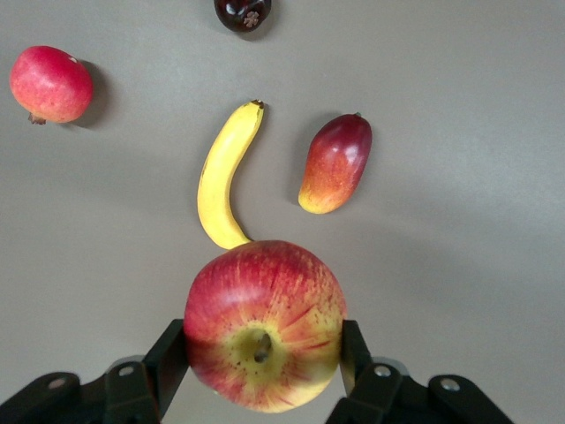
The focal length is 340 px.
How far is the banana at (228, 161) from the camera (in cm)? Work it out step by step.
Physical size ≈ 16.5 cm
Endpoints: (220, 247), (234, 111)
Size in pixels = √((234 − 220)² + (247 − 111)²) = 137 px
Depth = focal length × physical size / size in pixels = 340 × 16.5 / 137 = 40.9 cm
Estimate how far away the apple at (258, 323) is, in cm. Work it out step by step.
Physical size ≈ 6.4 cm
Endpoints: (184, 313), (340, 336)
Size in pixels = √((340 − 184)² + (336 − 313)²) = 158 px
Depth = focal length × physical size / size in pixels = 340 × 6.4 / 158 = 13.8 cm
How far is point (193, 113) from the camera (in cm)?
42.2
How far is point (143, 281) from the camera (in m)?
0.483
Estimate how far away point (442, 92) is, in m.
0.399
